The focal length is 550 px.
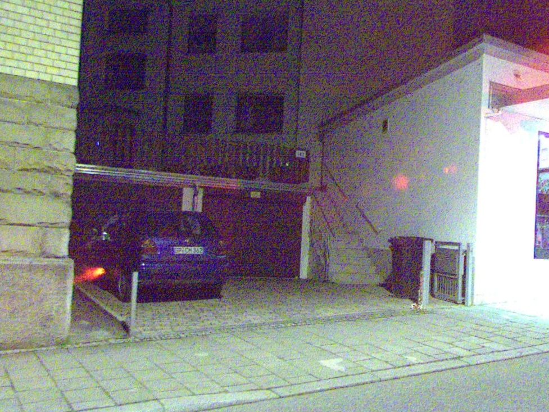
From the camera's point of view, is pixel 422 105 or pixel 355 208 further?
pixel 355 208

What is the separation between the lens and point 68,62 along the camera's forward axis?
5.91 meters

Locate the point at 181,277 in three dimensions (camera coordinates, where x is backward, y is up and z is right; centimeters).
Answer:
(-835, -104, -141)

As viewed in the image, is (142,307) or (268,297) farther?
(268,297)

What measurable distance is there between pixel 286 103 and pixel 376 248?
24.5 ft

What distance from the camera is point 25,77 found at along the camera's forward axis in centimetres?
567

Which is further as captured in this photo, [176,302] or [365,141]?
[365,141]

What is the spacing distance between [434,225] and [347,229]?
14.2ft

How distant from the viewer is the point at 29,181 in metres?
5.68

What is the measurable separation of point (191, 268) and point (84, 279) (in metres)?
2.90

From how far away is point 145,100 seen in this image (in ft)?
63.6

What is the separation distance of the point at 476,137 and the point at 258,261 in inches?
247

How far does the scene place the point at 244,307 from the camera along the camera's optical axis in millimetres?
7976

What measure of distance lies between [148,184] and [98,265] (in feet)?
11.2

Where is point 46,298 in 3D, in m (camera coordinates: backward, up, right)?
(-5.71, -0.92, -2.36)

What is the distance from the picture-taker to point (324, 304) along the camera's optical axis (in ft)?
27.2

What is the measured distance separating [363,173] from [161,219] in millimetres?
6692

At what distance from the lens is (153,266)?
812cm

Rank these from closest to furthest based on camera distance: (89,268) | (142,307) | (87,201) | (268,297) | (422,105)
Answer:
(142,307) < (268,297) < (89,268) < (422,105) < (87,201)

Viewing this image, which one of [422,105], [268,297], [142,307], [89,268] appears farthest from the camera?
[422,105]

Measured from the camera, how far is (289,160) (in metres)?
14.3

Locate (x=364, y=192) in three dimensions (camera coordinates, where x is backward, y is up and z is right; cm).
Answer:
(-1358, 31, 220)

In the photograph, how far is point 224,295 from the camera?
9.06m
